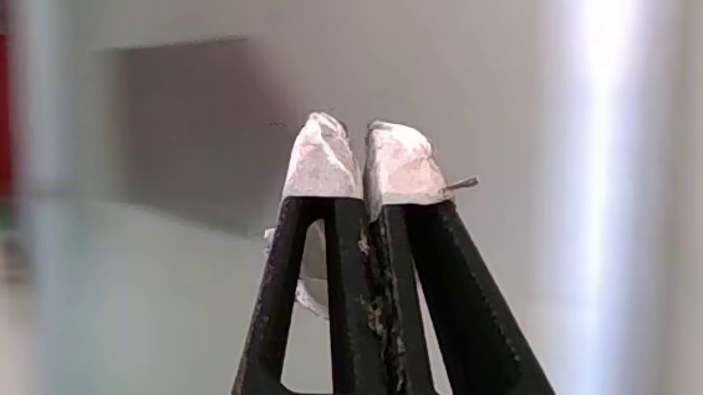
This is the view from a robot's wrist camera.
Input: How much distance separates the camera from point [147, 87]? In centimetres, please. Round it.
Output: 64 cm.
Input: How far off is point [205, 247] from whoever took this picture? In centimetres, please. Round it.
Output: 63 cm.
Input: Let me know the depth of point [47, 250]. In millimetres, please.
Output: 703 mm.
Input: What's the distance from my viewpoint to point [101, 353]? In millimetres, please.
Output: 718 mm.
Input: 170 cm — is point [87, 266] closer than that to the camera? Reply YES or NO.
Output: YES.
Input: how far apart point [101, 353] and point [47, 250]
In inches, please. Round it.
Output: 4 in.
